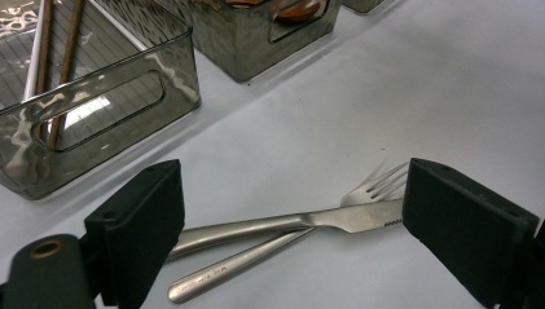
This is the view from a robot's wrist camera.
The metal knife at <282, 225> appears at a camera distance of 19.2 cm.
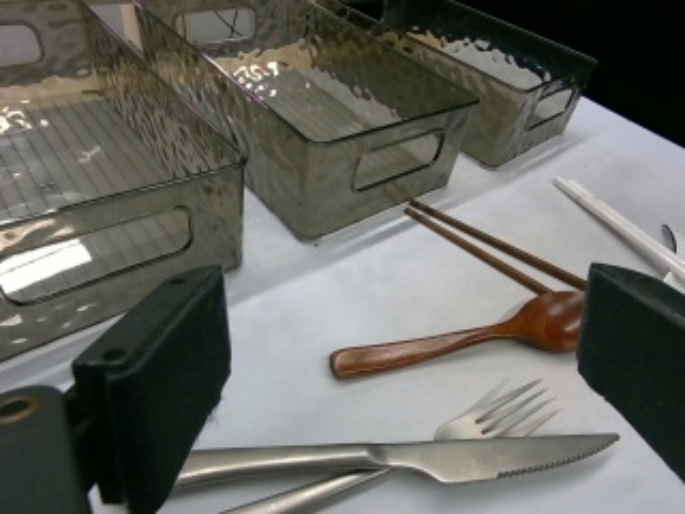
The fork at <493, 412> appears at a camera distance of 23.7 cm.
